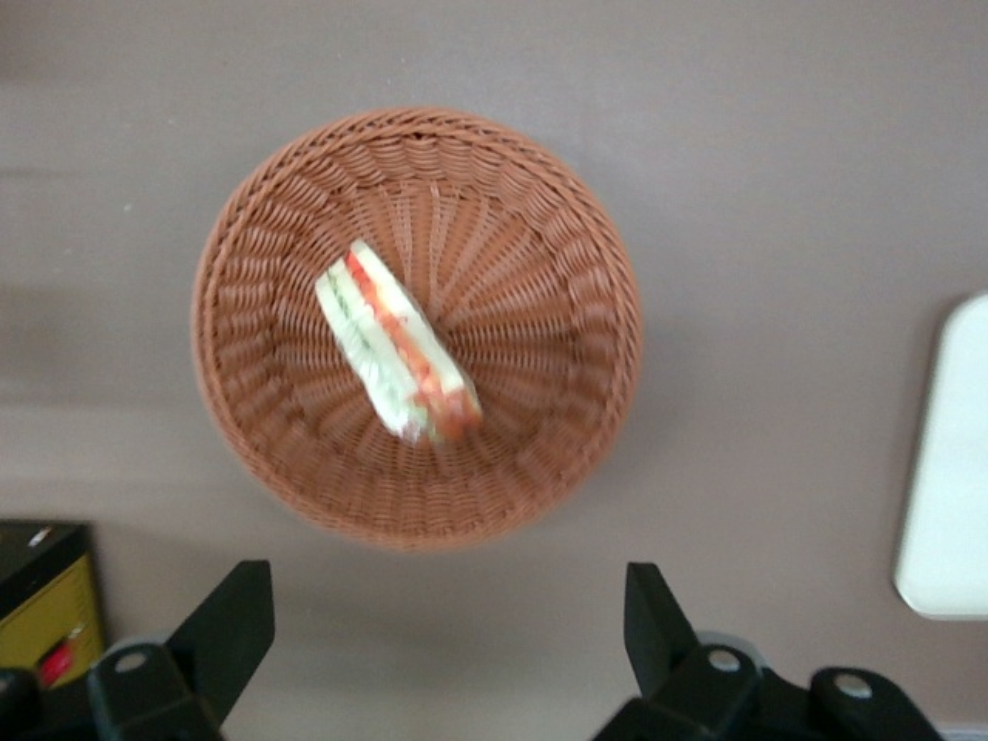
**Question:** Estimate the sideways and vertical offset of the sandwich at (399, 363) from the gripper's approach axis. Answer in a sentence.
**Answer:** The in-plane displacement from the gripper axis to the sandwich at (399, 363) amounts to 43 mm to the left and 30 mm up.

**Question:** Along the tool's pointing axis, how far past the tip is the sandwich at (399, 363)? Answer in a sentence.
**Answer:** The sandwich at (399, 363) lies ahead of the gripper tips, along the gripper axis, by 187 mm.

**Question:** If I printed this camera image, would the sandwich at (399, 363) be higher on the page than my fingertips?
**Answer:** Yes.

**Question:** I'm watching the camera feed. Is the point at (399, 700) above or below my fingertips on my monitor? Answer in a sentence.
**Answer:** The point at (399, 700) appears below the fingertips in the photo.

